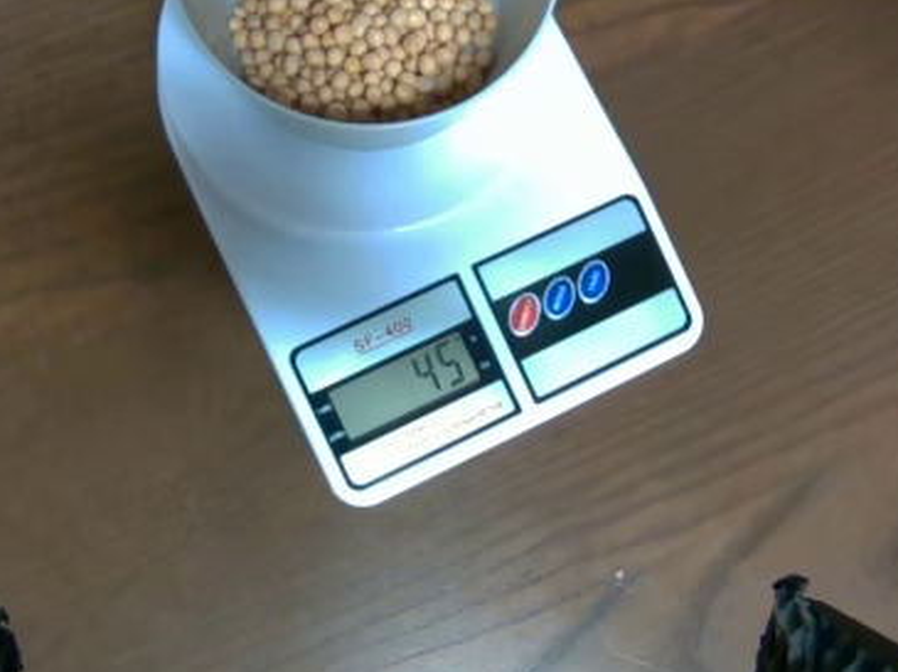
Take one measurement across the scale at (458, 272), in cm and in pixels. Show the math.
Real size ≈ 15.0 cm
Edges: (230, 268), (595, 98)
Size in the image = √((595 − 230)² + (268 − 98)²) = 403 px
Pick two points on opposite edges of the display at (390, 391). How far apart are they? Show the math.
Real size ≈ 5.1 cm
Edges: (340, 416), (469, 354)
Size in the image = √((469 − 340)² + (416 − 354)²) = 143 px
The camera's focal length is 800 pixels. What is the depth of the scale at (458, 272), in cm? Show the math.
Distance = focal length × real size ÷ size in the image = 800 × 15.0 ÷ 403 = 29.8 cm
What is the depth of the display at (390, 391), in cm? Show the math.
Distance = focal length × real size ÷ size in the image = 800 × 5.1 ÷ 143 = 28.5 cm
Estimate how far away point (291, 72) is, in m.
0.26
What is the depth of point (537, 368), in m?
0.29
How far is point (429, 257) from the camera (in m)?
0.29
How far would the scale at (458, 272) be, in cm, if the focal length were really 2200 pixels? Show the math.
Distance = focal length × real size ÷ size in the image = 2200 × 15.0 ÷ 403 = 81.9 cm
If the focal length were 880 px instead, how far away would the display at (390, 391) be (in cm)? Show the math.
Distance = focal length × real size ÷ size in the image = 880 × 5.1 ÷ 143 = 31.4 cm
